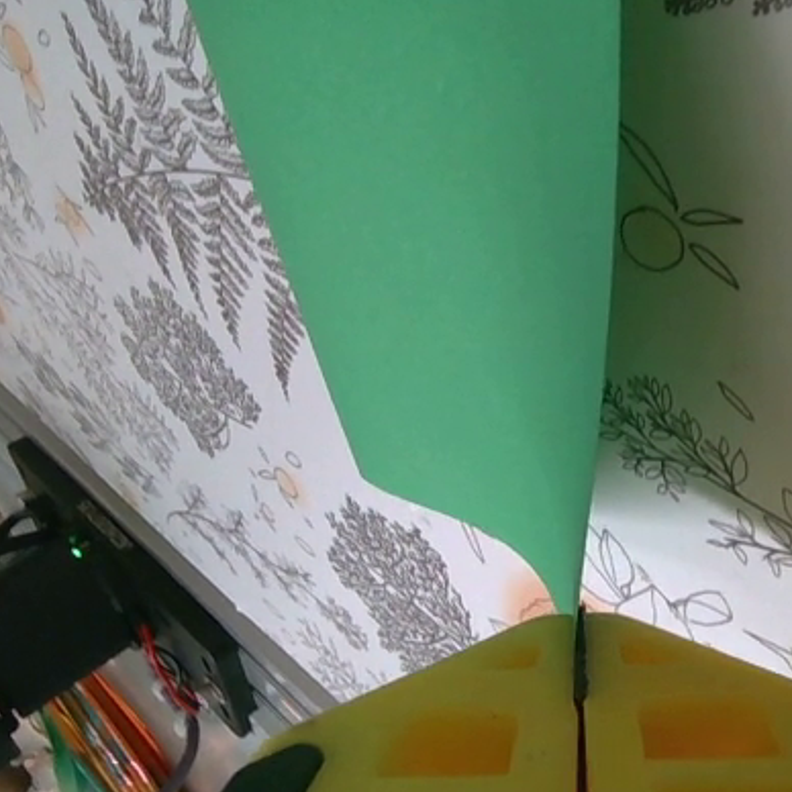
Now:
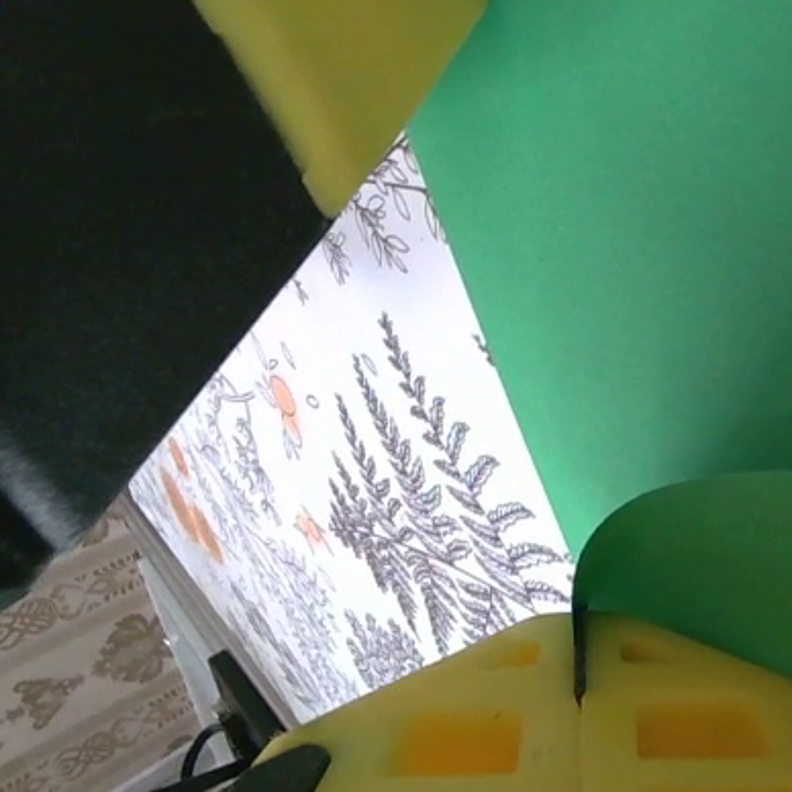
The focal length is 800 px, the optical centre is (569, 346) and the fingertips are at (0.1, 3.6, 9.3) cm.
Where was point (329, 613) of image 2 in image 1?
[102, 313]
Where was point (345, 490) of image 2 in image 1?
[89, 138]
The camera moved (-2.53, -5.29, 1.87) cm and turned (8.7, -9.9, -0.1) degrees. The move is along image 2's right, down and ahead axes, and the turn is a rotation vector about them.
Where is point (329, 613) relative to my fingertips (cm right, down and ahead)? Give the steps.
Same point in image 1: (102, 313)
Lens distortion: small
With the camera's turn undone = (102, 313) rotated by (-8.7, 9.9, 0.1) degrees = (270, 432)
Shift in y = 432 - 613 = -181 px
Pixels from centre = 432 - 346 = 86 px
Depth = (focal length * move down - pixels from centre * move ahead) / shift = (800 * (-5.29) - 86 * 1.87) / (-181) = (-4232 - 160.82) / (-181) = -4392.82 / (-181) = 24.3 cm
Right of the camera = (x - centre x) * depth / focal length = (329 - 569) * 24.3 / 800 = -7.3 cm
Down from the camera = (y - centre y) * depth / focal length = (613 - 346) * 24.3 / 800 = 8.1 cm
Offset = (right, down, depth) - fingertips = (-7.3, 8.1, 24.3) - (0.1, 3.6, 9.3) = (-7.4, 4.5, 15.0) cm
Would the fingertips close on that exact spot? no
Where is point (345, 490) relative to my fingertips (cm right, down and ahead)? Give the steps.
Same point in image 1: (89, 138)
Lens distortion: small
With the camera's turn undone = (89, 138) rotated by (-8.7, 9.9, 0.1) degrees = (271, 275)
Shift in y = 275 - 490 = -215 px
Pixels from centre = 275 - 346 = -71 px
Depth = (focal length * move down - pixels from centre * move ahead) / shift = (800 * (-5.29) - (-71) * 1.87) / (-215) = (-4232 - (-132.77)) / (-215) = -4099.23 / (-215) = 19.1 cm
Right of the camera = (x - centre x) * depth / focal length = (345 - 569) * 19.1 / 800 = -5.3 cm
Down from the camera = (y - centre y) * depth / focal length = (490 - 346) * 19.1 / 800 = 3.4 cm
Offset = (right, down, depth) - fingertips = (-5.3, 3.4, 19.1) - (0.1, 3.6, 9.3) = (-5.4, -0.2, 9.8) cm
Would the fingertips close on that exact spot? no
